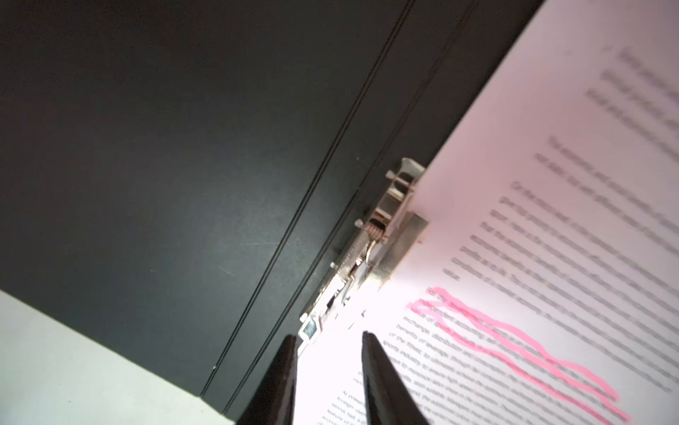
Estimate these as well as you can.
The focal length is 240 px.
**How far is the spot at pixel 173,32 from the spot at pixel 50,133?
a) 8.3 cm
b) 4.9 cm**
a

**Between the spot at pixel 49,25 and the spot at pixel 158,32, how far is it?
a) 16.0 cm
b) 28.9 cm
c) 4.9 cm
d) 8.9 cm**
c

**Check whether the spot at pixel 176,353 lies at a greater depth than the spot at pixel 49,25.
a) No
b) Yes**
b

